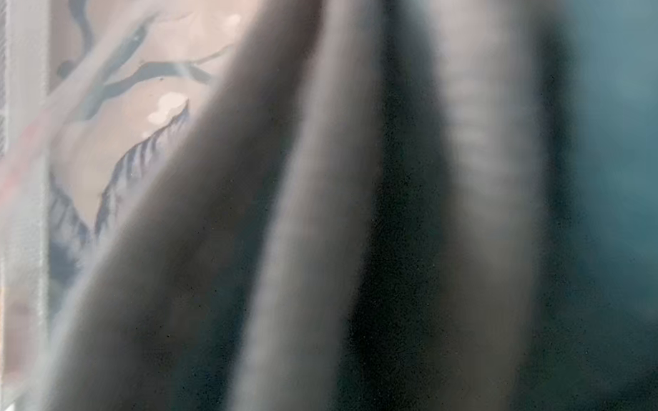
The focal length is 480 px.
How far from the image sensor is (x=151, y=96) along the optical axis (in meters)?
0.552

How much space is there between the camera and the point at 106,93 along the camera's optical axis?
54.7cm

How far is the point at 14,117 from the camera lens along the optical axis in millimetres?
494

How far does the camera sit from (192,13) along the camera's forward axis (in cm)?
55.1

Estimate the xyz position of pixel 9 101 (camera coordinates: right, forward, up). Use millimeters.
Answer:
(-298, 494, 95)

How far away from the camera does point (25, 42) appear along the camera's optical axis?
49.0 centimetres

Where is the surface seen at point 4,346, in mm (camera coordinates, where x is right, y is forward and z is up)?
(-251, 437, -99)

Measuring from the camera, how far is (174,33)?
1.806 feet

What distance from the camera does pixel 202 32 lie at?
0.553 m

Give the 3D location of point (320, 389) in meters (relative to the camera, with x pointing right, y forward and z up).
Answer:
(0.000, 0.063, -0.021)

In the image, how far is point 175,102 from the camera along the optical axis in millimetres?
554

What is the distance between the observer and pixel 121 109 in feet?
1.803
